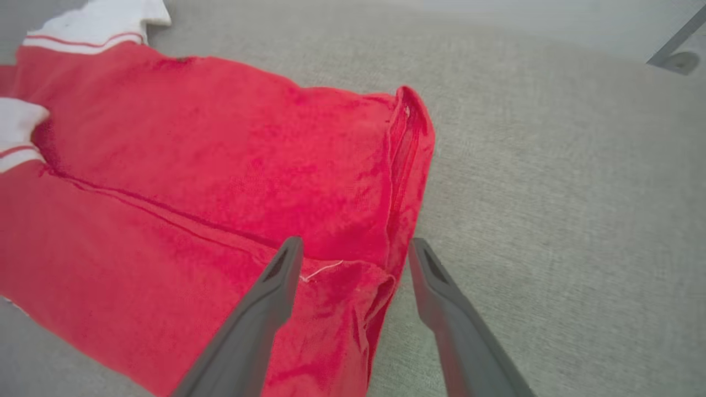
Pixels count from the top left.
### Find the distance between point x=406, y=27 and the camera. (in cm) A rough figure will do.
25 cm

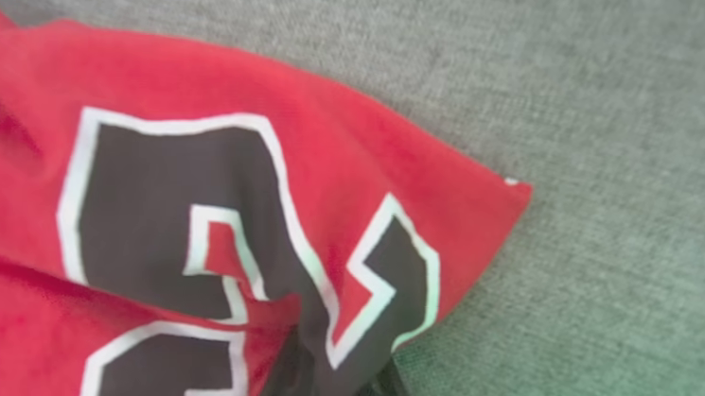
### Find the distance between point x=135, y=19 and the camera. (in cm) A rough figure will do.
12 cm

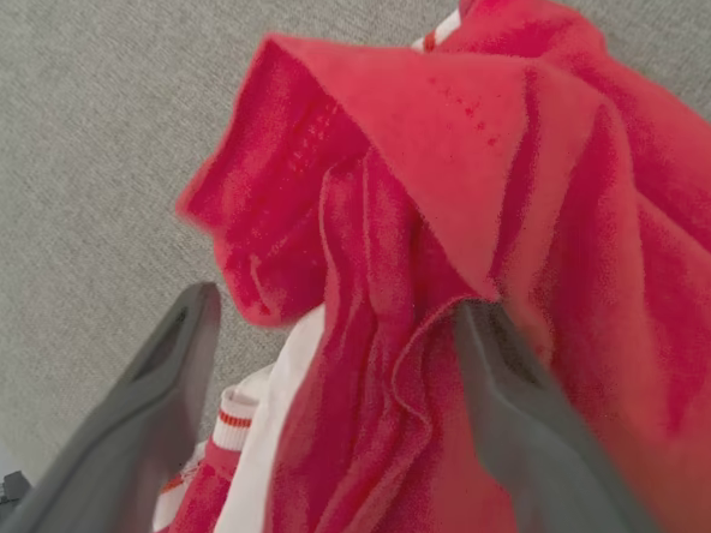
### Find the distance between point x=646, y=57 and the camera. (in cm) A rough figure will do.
14 cm

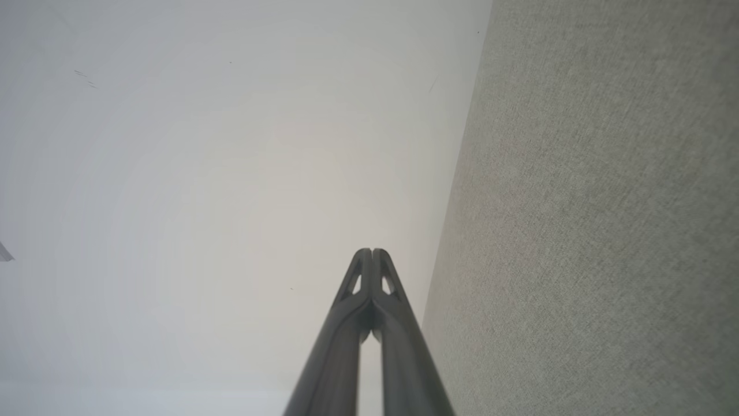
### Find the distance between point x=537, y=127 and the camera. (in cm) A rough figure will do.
20 cm

